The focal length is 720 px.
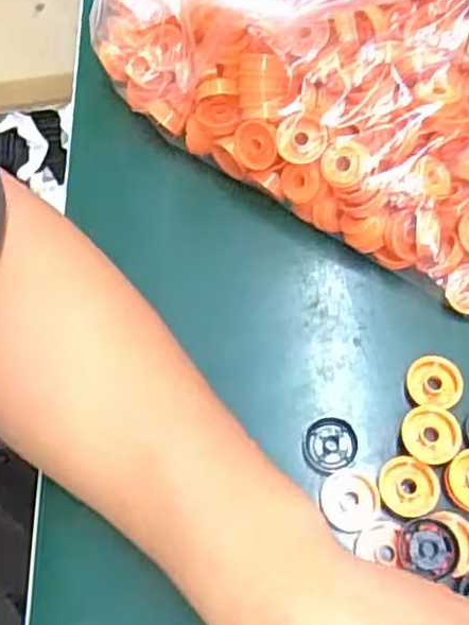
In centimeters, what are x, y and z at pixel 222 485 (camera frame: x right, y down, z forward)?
(-0.5, 6.5, 28.5)

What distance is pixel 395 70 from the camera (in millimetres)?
337

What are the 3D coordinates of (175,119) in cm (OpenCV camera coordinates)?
(-3.3, -10.9, 39.3)

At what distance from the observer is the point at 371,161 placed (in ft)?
1.140

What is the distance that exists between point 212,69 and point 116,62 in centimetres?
6.7

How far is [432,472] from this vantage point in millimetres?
331

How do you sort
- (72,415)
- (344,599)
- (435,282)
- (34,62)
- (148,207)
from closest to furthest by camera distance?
1. (344,599)
2. (72,415)
3. (435,282)
4. (148,207)
5. (34,62)

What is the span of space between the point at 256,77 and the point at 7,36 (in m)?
1.534

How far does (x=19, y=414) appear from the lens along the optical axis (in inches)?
11.69

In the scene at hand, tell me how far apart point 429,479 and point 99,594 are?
0.155 metres

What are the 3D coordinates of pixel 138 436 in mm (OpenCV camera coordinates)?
(-38, 48, 292)

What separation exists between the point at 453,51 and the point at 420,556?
0.235 metres

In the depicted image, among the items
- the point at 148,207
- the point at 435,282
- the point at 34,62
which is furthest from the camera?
the point at 34,62

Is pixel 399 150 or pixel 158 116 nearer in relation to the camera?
pixel 399 150

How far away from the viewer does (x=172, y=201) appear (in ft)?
1.468

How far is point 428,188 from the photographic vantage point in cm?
34.7

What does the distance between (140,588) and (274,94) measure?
0.782 feet

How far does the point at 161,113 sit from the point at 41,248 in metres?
0.119

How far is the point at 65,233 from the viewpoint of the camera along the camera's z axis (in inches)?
13.06

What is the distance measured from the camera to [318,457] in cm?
34.9

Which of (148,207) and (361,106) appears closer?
(361,106)

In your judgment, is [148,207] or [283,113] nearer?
[283,113]

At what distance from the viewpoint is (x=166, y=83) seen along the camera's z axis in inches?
15.08
